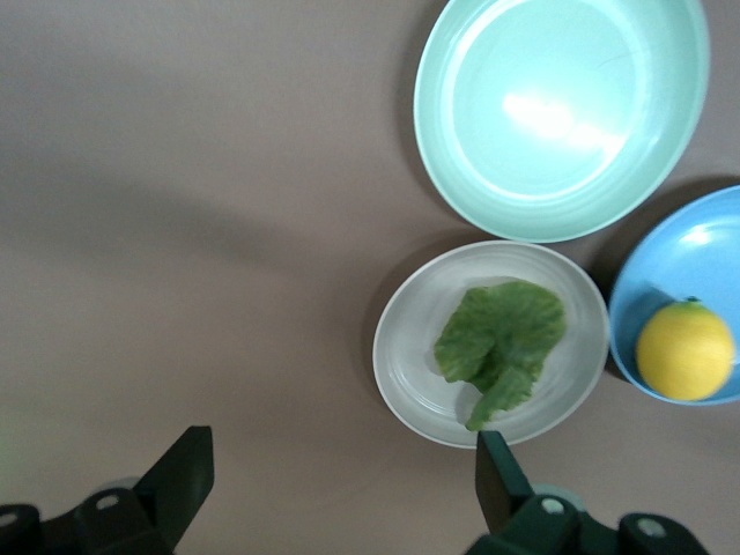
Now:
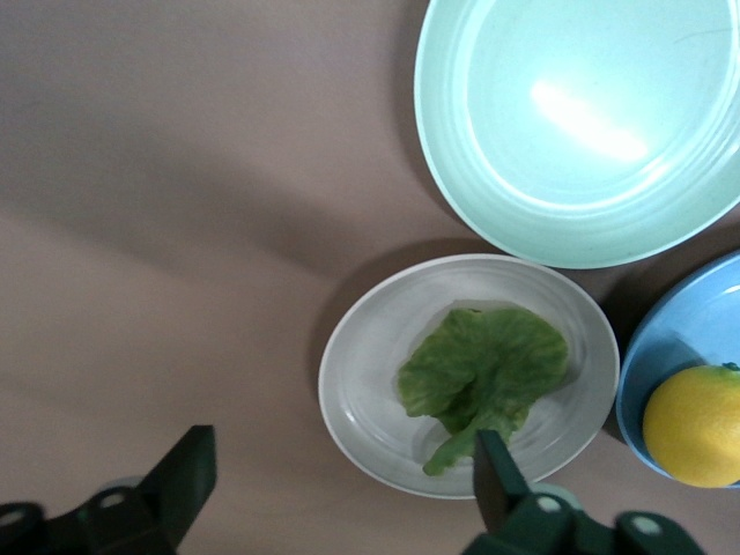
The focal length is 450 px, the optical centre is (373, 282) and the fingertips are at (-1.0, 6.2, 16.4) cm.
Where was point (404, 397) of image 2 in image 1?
[440, 366]
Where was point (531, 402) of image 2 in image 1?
[544, 357]
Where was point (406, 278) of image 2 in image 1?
[429, 269]
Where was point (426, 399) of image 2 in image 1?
[458, 365]
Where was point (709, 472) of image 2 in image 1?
[692, 386]
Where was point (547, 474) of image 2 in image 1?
[567, 415]
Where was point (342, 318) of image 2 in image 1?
[384, 310]
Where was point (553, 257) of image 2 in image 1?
[538, 235]
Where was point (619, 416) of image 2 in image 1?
[616, 357]
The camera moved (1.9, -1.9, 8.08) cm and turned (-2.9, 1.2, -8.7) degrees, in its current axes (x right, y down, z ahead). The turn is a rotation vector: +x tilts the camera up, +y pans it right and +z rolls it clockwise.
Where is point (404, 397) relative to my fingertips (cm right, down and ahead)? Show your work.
Match in image 1: (440, 366)
Lens distortion: small
Without the rotation = (440, 366) rotated by (2.9, -1.2, 8.7) degrees = (418, 351)
Disparity in y = 351 - 397 = -46 px
Pixels from centre = 351 - 282 = 69 px
Depth = (focal length × move down - pixels from centre × move ahead) / disparity = (450 × (-1.9) - 69 × 8.08) / (-46) = (-855 - 557.52) / (-46) = -1412.52 / (-46) = 30.7 cm
Right of the camera = (x - centre x) × depth / focal length = (404 - 373) × 30.7 / 450 = 2.1 cm
Down from the camera = (y - centre y) × depth / focal length = (397 - 282) × 30.7 / 450 = 7.8 cm
Offset = (right, down, depth) - fingertips = (2.1, 7.8, 30.7) - (-1.0, 6.2, 16.4) = (3.1, 1.6, 14.3) cm
Would closing now pinch that exact spot? no
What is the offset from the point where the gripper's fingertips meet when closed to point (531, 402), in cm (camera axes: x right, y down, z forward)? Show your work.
Match in image 1: (544, 357)
Lens distortion: small
Without the rotation = (544, 357) rotated by (2.9, -1.2, 8.7) degrees = (521, 357)
Disparity in y = 357 - 402 = -45 px
Pixels from centre = 357 - 282 = 75 px
Depth = (focal length × move down - pixels from centre × move ahead) / disparity = (450 × (-1.9) - 75 × 8.08) / (-45) = (-855 - 606) / (-45) = -1461 / (-45) = 32.5 cm
Right of the camera = (x - centre x) × depth / focal length = (531 - 373) × 32.5 / 450 = 11.4 cm
Down from the camera = (y - centre y) × depth / focal length = (402 - 282) × 32.5 / 450 = 8.7 cm
Offset = (right, down, depth) - fingertips = (11.4, 8.7, 32.5) - (-1.0, 6.2, 16.4) = (12.4, 2.5, 16.1) cm
Would closing now pinch that exact spot? no
